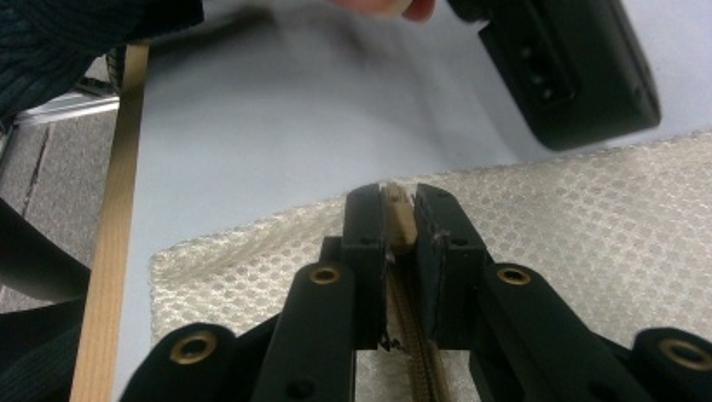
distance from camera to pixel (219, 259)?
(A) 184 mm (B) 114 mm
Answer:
(B) 114 mm
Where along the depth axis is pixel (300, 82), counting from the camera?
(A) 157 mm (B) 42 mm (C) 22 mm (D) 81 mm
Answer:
(A) 157 mm
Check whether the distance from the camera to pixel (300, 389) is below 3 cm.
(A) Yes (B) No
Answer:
(B) No
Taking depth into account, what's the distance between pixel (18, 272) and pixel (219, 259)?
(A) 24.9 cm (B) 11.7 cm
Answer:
(A) 24.9 cm
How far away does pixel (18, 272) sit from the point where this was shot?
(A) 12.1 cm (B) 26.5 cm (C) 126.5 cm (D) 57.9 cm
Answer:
(B) 26.5 cm
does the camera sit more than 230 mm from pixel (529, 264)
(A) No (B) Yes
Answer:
(A) No
